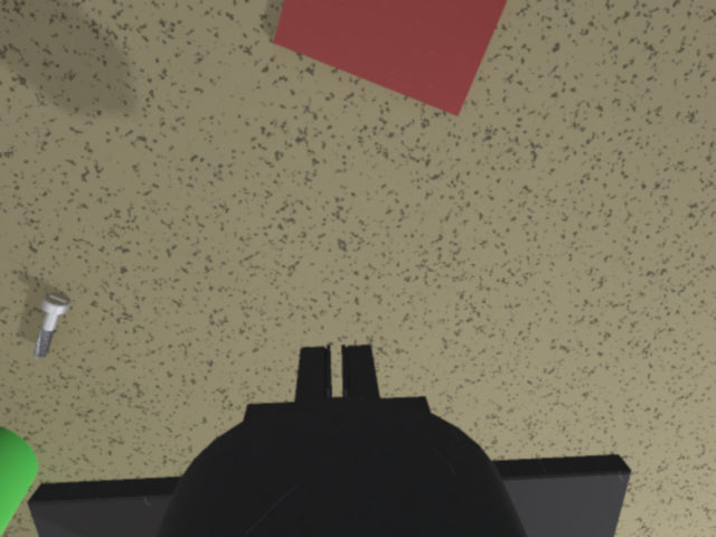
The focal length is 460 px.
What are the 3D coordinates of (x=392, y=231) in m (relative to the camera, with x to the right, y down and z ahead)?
(0.016, -0.018, 0.218)

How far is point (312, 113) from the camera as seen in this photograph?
0.196 m

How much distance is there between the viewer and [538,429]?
270mm

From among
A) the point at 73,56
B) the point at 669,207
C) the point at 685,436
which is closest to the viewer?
the point at 73,56

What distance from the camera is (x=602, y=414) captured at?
26.7 centimetres

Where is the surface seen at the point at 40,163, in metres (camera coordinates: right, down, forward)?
(-0.139, -0.046, 0.200)

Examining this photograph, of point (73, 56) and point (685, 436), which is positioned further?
point (685, 436)

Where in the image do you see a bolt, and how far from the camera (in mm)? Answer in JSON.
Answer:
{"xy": [50, 321], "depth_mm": 220}

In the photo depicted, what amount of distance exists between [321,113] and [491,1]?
0.262 ft

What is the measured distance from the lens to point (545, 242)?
224 mm

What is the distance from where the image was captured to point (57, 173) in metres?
0.202

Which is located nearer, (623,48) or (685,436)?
(623,48)

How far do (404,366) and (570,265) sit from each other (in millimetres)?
100

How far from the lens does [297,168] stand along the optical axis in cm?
20.5

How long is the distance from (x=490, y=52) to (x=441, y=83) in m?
0.024

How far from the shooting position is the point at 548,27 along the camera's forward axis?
0.614ft

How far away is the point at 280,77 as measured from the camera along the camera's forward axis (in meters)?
0.190

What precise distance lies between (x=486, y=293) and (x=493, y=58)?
10.9 centimetres
